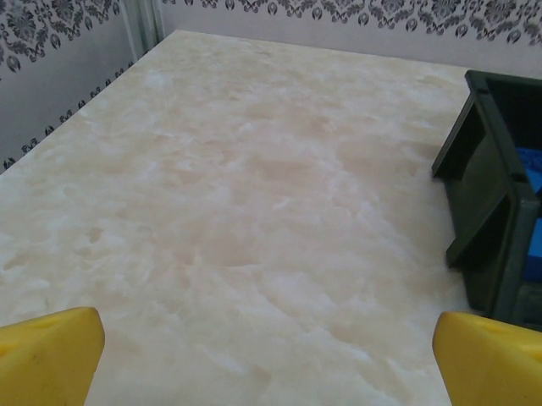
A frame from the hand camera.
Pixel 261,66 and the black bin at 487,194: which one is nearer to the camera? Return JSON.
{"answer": "black bin at 487,194"}
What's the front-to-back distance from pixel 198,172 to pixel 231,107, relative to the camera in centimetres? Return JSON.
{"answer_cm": 7.2}
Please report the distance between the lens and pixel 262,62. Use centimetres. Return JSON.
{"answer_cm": 42.5}
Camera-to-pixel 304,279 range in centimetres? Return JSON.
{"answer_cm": 21.1}
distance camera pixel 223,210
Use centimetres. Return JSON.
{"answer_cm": 24.9}
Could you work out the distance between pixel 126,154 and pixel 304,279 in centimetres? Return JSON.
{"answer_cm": 19.0}
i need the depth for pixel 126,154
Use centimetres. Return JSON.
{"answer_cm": 29.1}
